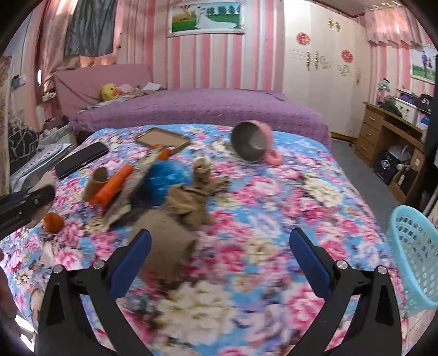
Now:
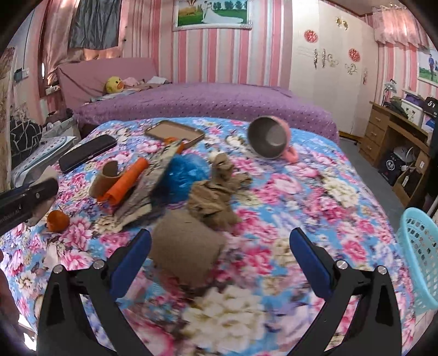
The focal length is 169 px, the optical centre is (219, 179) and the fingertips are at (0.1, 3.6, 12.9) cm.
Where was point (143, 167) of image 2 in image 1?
[128, 172]
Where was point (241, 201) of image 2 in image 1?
[219, 203]
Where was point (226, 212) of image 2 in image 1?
[199, 212]
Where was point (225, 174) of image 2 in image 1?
[202, 178]
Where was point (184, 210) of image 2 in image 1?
[161, 211]
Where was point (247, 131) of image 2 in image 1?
[231, 136]
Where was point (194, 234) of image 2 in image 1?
[169, 233]
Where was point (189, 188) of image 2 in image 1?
[166, 191]
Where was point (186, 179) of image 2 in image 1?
[165, 183]
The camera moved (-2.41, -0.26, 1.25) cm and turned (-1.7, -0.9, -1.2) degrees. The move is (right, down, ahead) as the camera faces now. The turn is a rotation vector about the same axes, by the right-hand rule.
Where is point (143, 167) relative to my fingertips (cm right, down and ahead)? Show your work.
Match in image 1: (128, 172)
Lens distortion: too large to triangulate
Depth ~ 18.3 cm
Right of the camera ~ -8.9 cm
Down from the camera ~ -1.4 cm
From the fingertips = (right, down, depth) - fingertips = (-8.9, -1.4, 18.3) - (0.1, 3.6, 12.9) = (-9.0, -5.0, 5.4) cm
Would closing now pinch that exact spot? no
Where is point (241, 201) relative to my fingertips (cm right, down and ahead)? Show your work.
Match in image 1: (219, 203)
Lens distortion: small
Without the rotation = (219, 203) rotated by (1.7, 0.9, 1.2) degrees = (221, 198)
Parallax in x = 221 - 241 = -20 px
Pixels from centre = 221 - 219 = 2 px
Depth = (focal length * move right - pixels from centre * move ahead) / parallax = (169 * (-2.41) - 2 * 1.25) / (-20) = (-407.29 - 2.5) / (-20) = -409.79 / (-20) = 20.5 cm
Right of the camera = (x - centre x) * depth / focal length = (241 - 219) * 20.5 / 169 = 2.7 cm
Down from the camera = (y - centre y) * depth / focal length = (201 - 179) * 20.5 / 169 = 2.7 cm
From the fingertips = (right, down, depth) - fingertips = (2.7, 2.7, 20.5) - (0.1, 3.6, 12.9) = (2.6, -0.9, 7.6) cm
Would closing now pinch that exact spot? no
